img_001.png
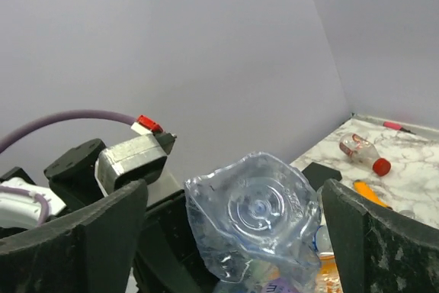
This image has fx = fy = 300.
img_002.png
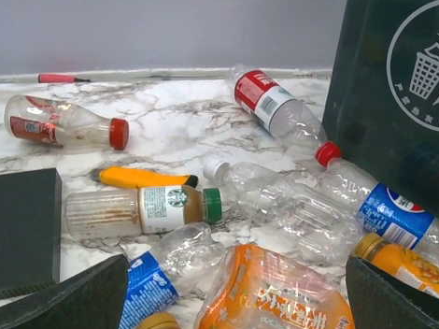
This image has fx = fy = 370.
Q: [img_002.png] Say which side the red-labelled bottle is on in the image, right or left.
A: left
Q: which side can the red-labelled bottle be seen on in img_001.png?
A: right
